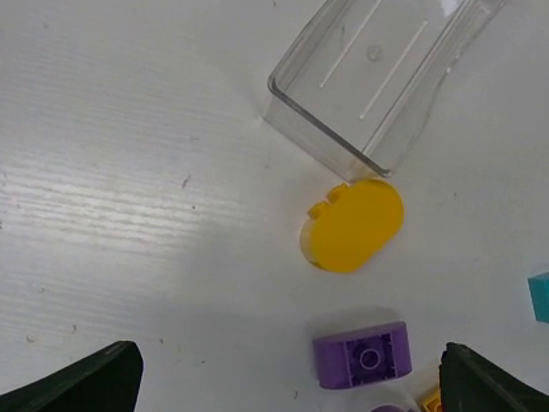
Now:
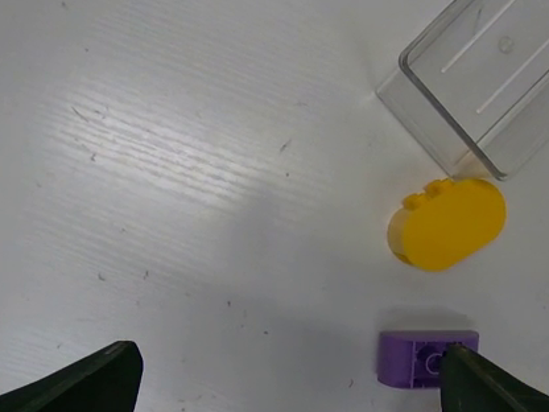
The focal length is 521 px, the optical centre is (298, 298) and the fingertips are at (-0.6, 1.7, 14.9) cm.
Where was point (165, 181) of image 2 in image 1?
[76, 235]
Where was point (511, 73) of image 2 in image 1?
[383, 78]
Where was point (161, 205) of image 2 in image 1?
[76, 258]
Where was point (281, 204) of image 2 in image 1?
[193, 236]
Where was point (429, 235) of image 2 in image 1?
[336, 239]
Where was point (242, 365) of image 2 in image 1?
[187, 397]
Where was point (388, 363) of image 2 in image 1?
[326, 368]
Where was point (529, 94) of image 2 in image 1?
[404, 94]
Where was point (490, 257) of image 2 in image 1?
[401, 249]
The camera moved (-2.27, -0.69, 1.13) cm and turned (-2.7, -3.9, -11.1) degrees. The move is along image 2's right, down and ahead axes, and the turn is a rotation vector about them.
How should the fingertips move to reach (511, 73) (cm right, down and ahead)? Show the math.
Same point in image 1: (383, 78)
Lens distortion: small
Corrected for the turn = (383, 78) rotated by (2.7, 3.9, 11.1) degrees = (467, 70)
Shift in x = 467 - 511 = -44 px
Pixels from centre = 467 - 298 = 169 px
Depth = (focal length * move right - pixels from centre * move ahead) / shift = (521 * (-2.27) - 169 * 1.13) / (-44) = (-1182.67 - 190.97) / (-44) = -1373.64 / (-44) = 31.2 cm
Right of the camera: about 12.9 cm
Down from the camera: about -13.6 cm
Offset = (right, down, depth) - fingertips = (12.9, -13.6, 31.2) - (-0.6, 1.7, 14.9) = (13.5, -15.3, 16.3) cm
Would closing now pinch that exact spot? no
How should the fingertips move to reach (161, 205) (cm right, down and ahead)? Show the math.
Same point in image 1: (76, 258)
Lens distortion: small
Corrected for the turn = (76, 258) rotated by (2.7, 3.9, 11.1) degrees = (129, 197)
Shift in x = 129 - 161 = -32 px
Pixels from centre = 129 - 298 = -169 px
Depth = (focal length * move right - pixels from centre * move ahead) / shift = (521 * (-2.27) - (-169) * 1.13) / (-32) = (-1182.67 - (-190.97)) / (-32) = -991.7 / (-32) = 31.0 cm
Right of the camera = (x - centre x) * depth / focal length = (161 - 298) * 31.0 / 521 = -8.2 cm
Down from the camera = (y - centre y) * depth / focal length = (205 - 298) * 31.0 / 521 = -5.5 cm
Offset = (right, down, depth) - fingertips = (-8.2, -5.5, 31.0) - (-0.6, 1.7, 14.9) = (-7.6, -7.2, 16.1) cm
Would closing now pinch that exact spot? no
